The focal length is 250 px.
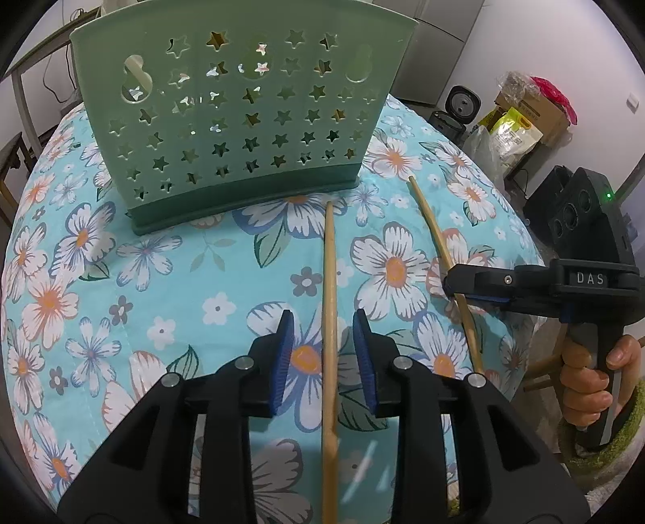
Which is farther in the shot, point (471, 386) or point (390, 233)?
point (390, 233)

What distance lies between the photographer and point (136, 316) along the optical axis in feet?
0.350

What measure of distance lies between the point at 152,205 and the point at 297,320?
4.58 inches

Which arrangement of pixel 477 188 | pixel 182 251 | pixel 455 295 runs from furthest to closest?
1. pixel 477 188
2. pixel 455 295
3. pixel 182 251

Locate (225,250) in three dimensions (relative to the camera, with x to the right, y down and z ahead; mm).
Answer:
(-59, -4, 141)

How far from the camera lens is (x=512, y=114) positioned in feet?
3.279

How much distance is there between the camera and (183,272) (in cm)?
12.7

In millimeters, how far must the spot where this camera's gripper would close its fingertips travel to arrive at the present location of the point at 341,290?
23

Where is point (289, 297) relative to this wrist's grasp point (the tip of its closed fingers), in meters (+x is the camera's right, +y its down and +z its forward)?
(-0.019, -0.012, 0.004)

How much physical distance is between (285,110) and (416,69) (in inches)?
79.92

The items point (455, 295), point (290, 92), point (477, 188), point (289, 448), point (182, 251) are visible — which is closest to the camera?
point (289, 448)

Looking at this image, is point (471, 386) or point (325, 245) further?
point (325, 245)

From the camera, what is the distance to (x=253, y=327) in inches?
4.78

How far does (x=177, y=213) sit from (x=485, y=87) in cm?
229.9

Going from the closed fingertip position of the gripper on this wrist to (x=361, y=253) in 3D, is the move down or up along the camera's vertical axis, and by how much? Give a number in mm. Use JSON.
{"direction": "up", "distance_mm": 37}

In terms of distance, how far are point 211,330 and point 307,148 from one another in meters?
0.125

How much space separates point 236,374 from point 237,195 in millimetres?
120

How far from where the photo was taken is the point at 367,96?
0.131 metres

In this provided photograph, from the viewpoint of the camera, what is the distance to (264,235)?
0.498ft

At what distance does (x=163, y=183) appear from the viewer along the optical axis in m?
0.122

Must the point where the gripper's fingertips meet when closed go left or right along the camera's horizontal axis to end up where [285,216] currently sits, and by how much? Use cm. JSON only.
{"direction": "left", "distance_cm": 2.5}

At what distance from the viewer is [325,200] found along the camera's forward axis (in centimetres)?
17.8

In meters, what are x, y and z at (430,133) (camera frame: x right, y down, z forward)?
(0.142, -0.164, 0.280)

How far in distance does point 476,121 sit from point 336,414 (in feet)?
7.218

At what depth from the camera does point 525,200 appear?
1331 mm

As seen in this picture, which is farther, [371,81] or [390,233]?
[390,233]

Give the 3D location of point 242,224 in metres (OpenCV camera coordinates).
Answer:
(-0.052, -0.020, 0.152)
